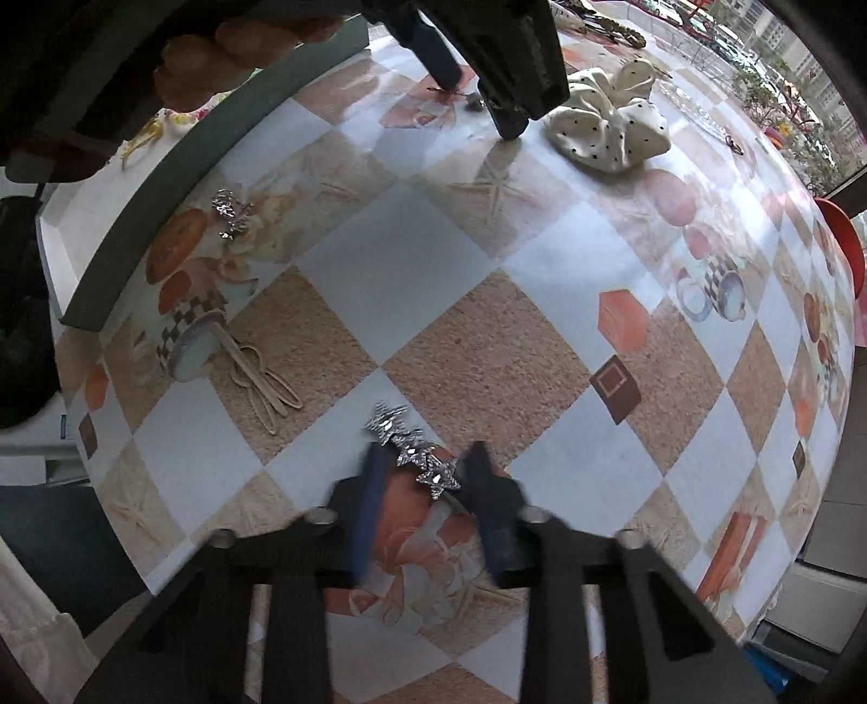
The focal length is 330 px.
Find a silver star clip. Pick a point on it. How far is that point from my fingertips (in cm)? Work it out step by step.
Where the fingertips would meet: at (428, 461), depth ≈ 12.9 cm
Silver star clip: at (438, 477), depth ≈ 12.5 cm
Forward = object depth − fingertip depth = 12.5 − 12.9 = -0.4 cm
Right of the fingertips ≈ 0.4 cm
Down from the fingertips ≈ 0.6 cm
Distance = √(forward² + right² + down²) = √((-0.4)² + 0.4² + 0.6²) = 0.8 cm
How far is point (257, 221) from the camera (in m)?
0.143
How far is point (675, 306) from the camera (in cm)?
13.5
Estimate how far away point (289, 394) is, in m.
0.132
